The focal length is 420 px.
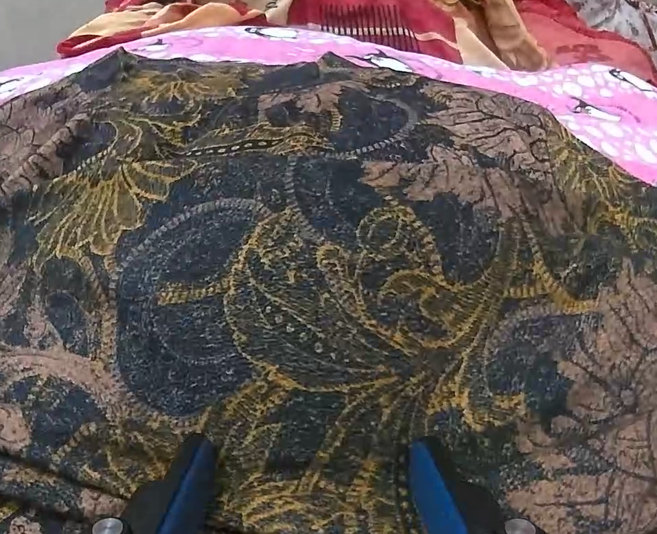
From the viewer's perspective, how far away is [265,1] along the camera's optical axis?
54.8 cm

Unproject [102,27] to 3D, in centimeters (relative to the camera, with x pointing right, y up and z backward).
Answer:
(-24.6, 28.7, -37.7)

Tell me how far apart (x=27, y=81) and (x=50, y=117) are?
0.091m

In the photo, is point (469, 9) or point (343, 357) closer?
point (343, 357)

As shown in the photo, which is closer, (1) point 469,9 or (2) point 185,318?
(2) point 185,318

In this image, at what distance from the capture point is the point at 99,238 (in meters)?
0.146

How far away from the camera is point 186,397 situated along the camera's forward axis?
11.1 centimetres

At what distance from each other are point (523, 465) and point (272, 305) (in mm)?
88

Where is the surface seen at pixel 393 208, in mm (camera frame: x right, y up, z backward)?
(23, 21, -151)

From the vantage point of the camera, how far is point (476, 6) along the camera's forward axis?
595 mm

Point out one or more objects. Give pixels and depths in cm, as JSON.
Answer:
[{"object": "patterned brown garment", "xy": [274, 265], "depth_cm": 13.6}]

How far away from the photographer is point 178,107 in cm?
19.3

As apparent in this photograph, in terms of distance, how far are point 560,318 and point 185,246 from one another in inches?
5.15

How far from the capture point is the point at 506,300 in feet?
0.434

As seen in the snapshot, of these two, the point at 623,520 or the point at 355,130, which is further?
the point at 355,130

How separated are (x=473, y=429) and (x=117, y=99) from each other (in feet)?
0.765

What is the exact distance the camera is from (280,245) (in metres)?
0.140

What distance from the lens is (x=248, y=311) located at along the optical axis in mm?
127
